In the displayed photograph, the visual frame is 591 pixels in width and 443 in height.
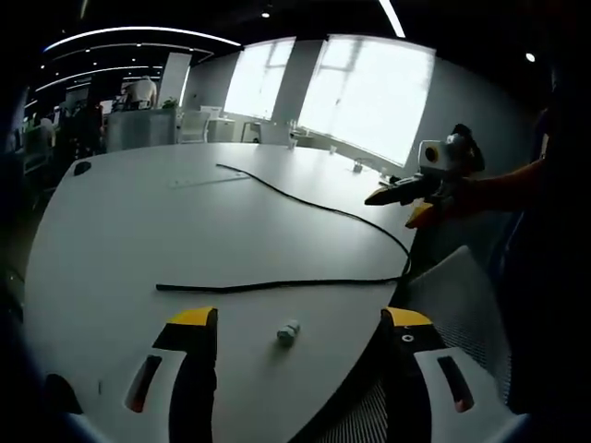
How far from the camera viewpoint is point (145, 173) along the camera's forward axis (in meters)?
0.491

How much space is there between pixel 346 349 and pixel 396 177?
1760 mm

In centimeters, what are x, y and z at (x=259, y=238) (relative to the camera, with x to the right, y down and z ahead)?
(-8.0, 3.0, 38.8)

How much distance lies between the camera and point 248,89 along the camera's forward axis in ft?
12.105

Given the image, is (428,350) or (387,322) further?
(387,322)

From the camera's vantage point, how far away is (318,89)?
9.011 ft

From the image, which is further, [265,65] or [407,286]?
[265,65]

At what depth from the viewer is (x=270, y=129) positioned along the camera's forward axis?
1555 mm

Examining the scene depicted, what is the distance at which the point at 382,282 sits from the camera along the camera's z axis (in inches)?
14.48

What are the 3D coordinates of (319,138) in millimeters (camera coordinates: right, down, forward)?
(329, -1361, 2922)

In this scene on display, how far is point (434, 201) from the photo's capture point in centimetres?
24.4

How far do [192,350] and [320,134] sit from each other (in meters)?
3.219

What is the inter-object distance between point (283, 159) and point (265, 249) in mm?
839

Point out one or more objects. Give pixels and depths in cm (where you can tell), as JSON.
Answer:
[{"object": "gland", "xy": [288, 331], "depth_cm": 21.1}, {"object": "cable", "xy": [277, 283]}]

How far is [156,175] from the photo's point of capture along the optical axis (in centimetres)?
50.4

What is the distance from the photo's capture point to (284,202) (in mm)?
571

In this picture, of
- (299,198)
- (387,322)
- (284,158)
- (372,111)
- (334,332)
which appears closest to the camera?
(387,322)

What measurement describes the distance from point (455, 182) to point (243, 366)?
393mm
